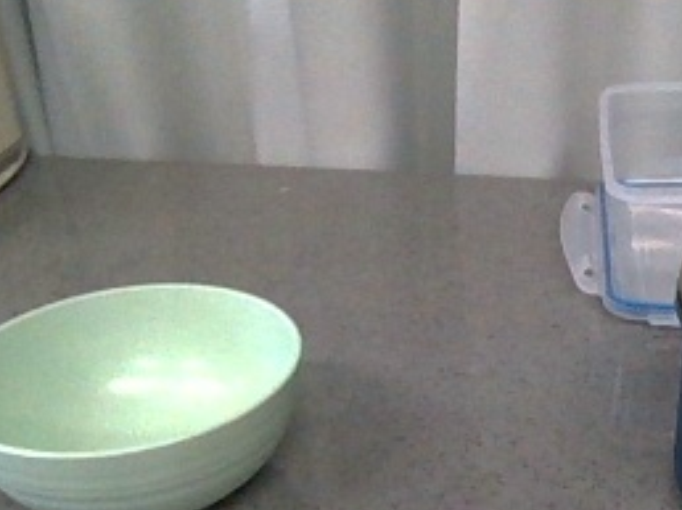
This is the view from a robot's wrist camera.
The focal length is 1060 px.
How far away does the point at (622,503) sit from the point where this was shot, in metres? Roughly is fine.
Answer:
~0.40 m
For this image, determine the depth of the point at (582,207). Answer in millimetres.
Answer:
~680 mm
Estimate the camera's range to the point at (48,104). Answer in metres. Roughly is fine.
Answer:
~0.85 m
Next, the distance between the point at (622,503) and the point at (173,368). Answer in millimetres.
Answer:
~211 mm
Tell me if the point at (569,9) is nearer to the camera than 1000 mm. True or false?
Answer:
True
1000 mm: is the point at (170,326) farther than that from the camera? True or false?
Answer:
False
